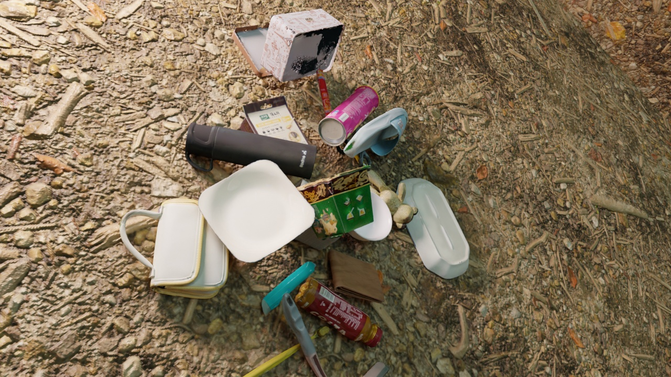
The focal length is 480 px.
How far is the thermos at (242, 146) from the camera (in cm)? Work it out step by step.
Opposite edges: (185, 145), (314, 162)
Physical span across the line of sight ≈ 25.3 cm
Span in pixels = √((314 - 185)² + (162 - 145)²) = 130 px
Depth = focal length · physical span / span in pixels = 480 · 25.3 / 130 = 93.4 cm
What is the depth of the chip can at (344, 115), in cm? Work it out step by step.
Opposite edges: (323, 140), (375, 91)
Physical span across the line of sight ≈ 17.0 cm
Span in pixels = √((375 - 323)² + (140 - 91)²) = 71 px
Depth = focal length · physical span / span in pixels = 480 · 17.0 / 71 = 114.9 cm
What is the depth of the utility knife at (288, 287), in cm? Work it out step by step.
Opposite edges: (262, 309), (312, 262)
Physical span across the line of sight ≈ 13.0 cm
Span in pixels = √((312 - 262)² + (309 - 262)²) = 69 px
Depth = focal length · physical span / span in pixels = 480 · 13.0 / 69 = 90.4 cm
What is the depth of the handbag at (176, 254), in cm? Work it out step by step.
Opposite edges: (126, 247), (227, 247)
Physical span across the line of sight ≈ 16.9 cm
Span in pixels = 227 - 126 = 101 px
Depth = focal length · physical span / span in pixels = 480 · 16.9 / 101 = 80.3 cm
